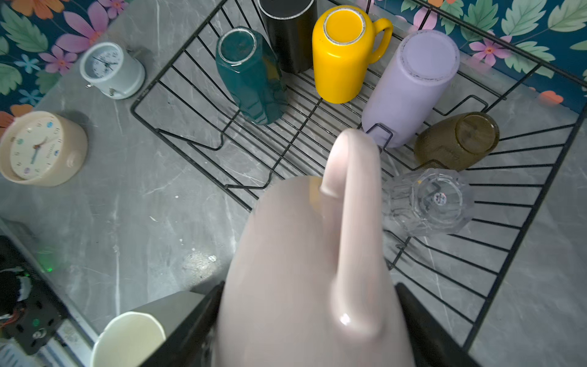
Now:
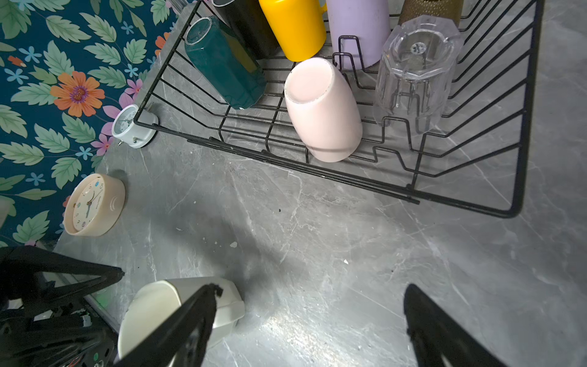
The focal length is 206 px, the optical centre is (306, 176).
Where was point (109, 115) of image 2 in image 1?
[72, 25]
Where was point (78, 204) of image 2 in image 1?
[19, 140]
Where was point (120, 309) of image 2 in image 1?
[69, 279]
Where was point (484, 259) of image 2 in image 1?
hidden
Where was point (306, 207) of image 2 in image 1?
hidden
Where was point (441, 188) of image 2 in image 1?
[405, 279]
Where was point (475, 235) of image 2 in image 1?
hidden
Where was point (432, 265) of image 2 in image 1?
hidden
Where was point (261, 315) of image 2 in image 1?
hidden
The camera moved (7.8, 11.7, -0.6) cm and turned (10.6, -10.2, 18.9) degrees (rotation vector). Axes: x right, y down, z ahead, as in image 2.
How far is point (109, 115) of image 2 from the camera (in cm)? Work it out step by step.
In image 1: (72, 25)
Lens distortion: small, but non-square pixels can throw off triangulation
Estimated depth ≈ 58.6 cm
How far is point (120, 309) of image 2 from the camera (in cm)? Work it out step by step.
In image 1: (69, 279)
Lens distortion: small, but non-square pixels can throw off triangulation
Estimated depth ≈ 36.5 cm
